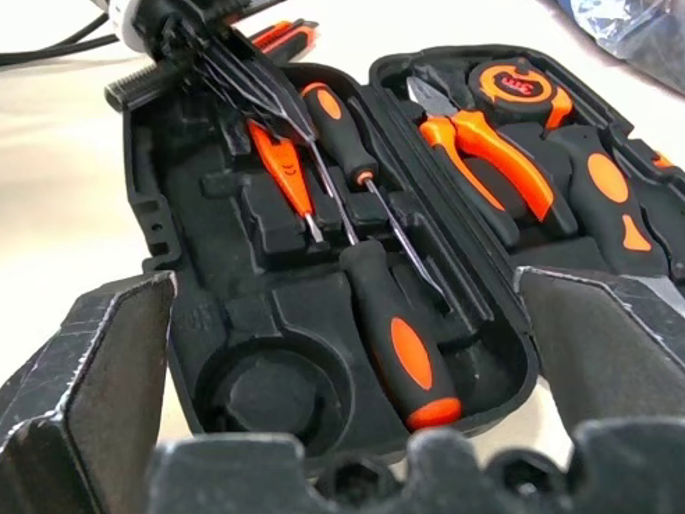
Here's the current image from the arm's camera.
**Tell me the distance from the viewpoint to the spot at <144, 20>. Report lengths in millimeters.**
278 mm

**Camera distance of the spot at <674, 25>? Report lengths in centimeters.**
40.7 cm

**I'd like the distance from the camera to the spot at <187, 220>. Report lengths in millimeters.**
274 mm

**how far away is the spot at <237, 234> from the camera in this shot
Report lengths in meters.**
0.273 m

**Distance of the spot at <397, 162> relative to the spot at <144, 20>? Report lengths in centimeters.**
15.0 cm

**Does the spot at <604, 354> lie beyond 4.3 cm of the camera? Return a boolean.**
true

